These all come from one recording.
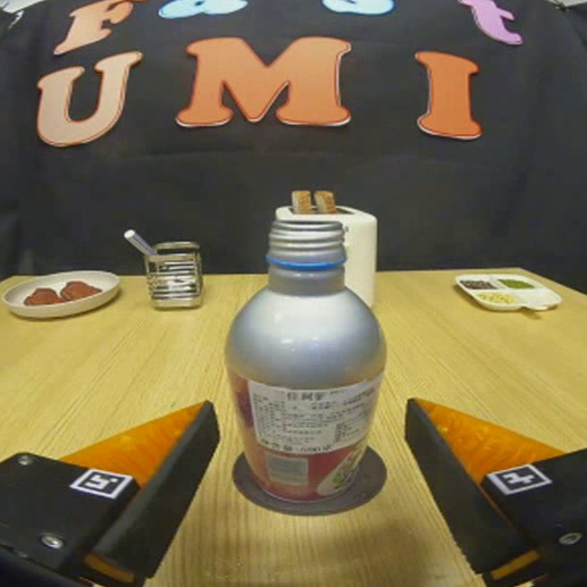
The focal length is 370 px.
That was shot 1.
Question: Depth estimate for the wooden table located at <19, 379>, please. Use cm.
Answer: roughly 29.4 centimeters

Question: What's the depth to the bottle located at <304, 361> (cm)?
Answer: roughly 14.0 centimeters

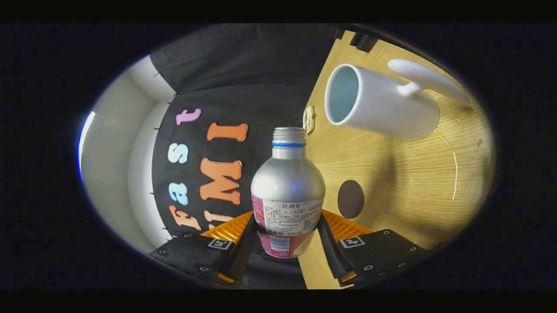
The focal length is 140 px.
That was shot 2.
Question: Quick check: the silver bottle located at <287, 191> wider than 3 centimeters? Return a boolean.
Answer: true

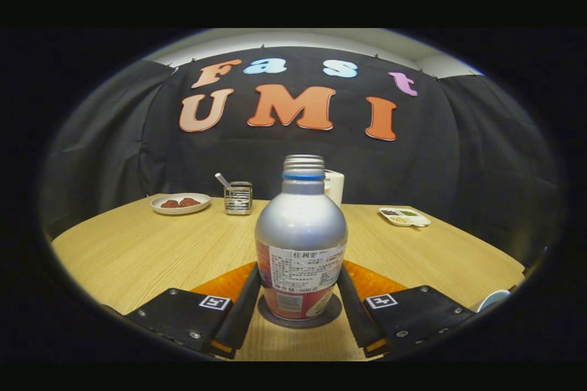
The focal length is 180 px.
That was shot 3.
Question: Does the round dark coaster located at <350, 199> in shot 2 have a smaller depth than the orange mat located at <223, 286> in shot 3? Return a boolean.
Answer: false

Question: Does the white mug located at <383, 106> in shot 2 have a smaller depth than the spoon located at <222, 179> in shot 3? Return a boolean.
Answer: true

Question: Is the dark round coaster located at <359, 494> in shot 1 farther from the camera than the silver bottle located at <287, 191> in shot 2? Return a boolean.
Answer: true

